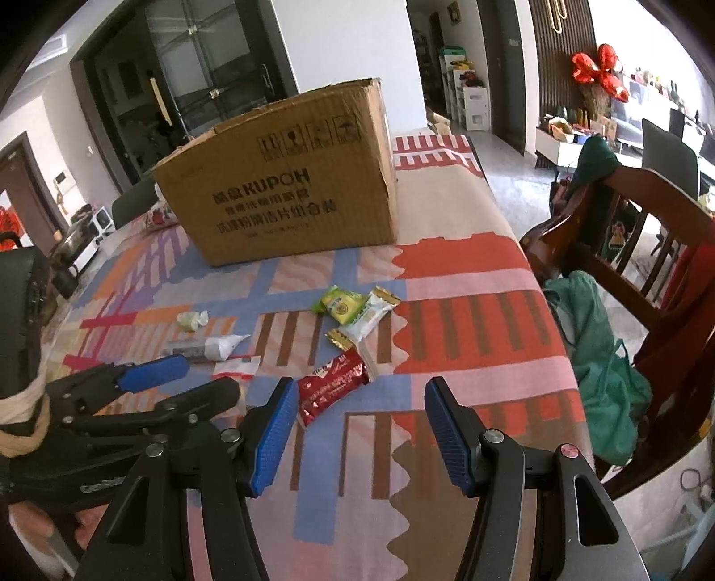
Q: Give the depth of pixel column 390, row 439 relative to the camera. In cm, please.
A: 14.5cm
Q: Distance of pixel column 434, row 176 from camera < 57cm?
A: Yep
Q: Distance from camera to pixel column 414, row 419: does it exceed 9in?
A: Nope
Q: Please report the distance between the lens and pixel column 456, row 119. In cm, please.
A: 291.5cm
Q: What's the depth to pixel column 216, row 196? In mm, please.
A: 219mm
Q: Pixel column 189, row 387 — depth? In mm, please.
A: 194mm
